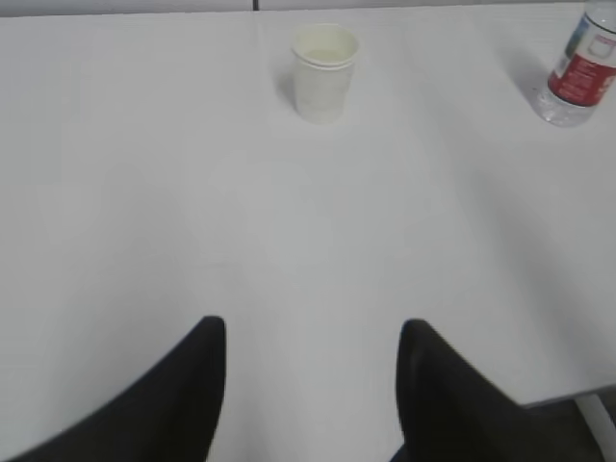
Along the viewing direction, how far away is the spot at (70, 174)? Answer: About 44.7 cm.
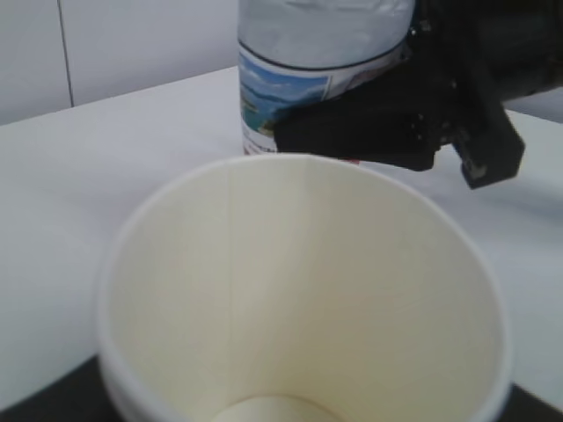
Along the viewing direction, how far away is the spot at (17, 47)? Answer: About 35.4 cm.
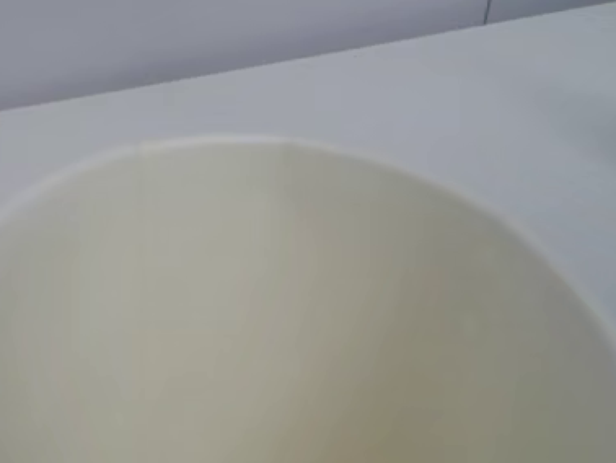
Along the viewing direction, how far away is the spot at (427, 100)? Answer: About 34.2 cm.
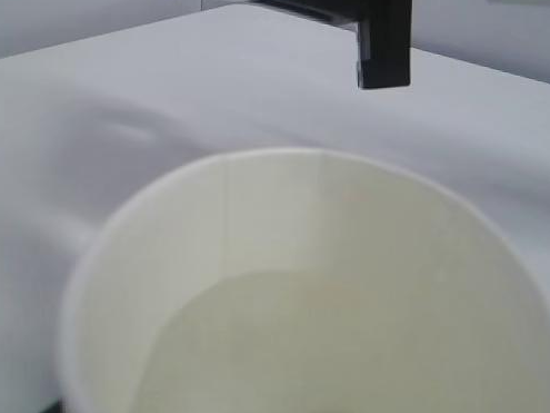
Along the viewing direction, how far away is the spot at (242, 175)? Answer: About 10.4 cm.
